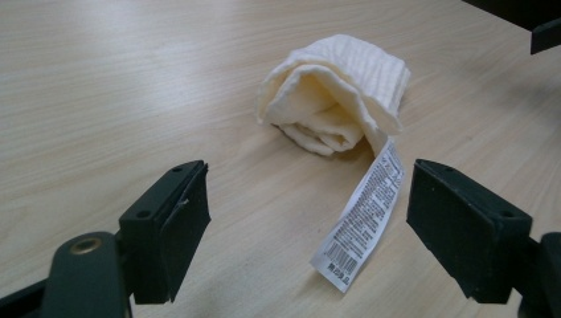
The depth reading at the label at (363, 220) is 162 millimetres.
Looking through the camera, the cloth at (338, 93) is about 177 millimetres away.
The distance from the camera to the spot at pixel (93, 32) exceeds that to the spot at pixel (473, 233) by 193 millimetres.
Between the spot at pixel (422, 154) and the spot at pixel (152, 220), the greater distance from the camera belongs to the spot at pixel (422, 154).
